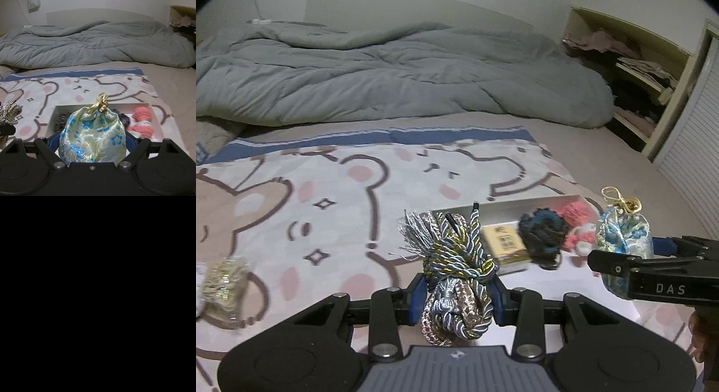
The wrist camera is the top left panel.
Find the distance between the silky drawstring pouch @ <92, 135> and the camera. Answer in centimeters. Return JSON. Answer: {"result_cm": 11.4}
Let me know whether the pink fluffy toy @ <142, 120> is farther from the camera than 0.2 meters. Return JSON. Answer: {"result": true}
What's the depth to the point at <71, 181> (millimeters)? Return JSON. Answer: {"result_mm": 41}
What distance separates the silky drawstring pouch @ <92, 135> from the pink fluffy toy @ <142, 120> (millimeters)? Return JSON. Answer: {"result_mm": 236}
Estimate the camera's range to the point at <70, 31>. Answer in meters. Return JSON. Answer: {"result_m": 0.870}
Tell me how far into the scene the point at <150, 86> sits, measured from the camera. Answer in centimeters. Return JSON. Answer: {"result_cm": 49.7}
